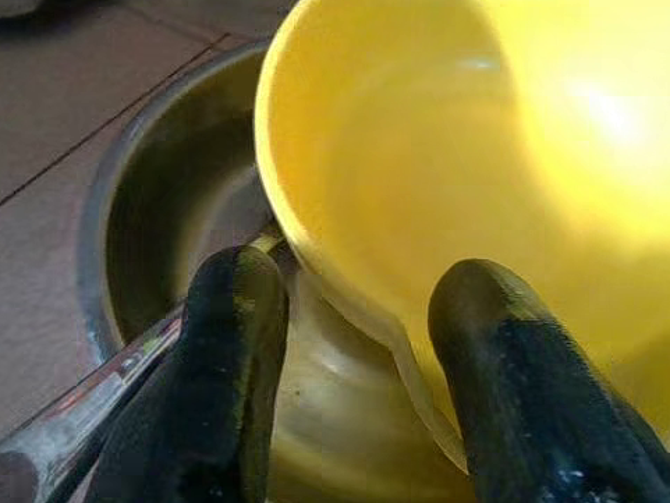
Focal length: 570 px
the shallow steel dish near (153, 219) z-depth (centimeters): 15.5
pixel (360, 106) depth estimate (centimeters): 16.7
pixel (647, 42) observed depth (centimeters): 15.8
camera depth of pixel (509, 155) (centimeters): 17.4
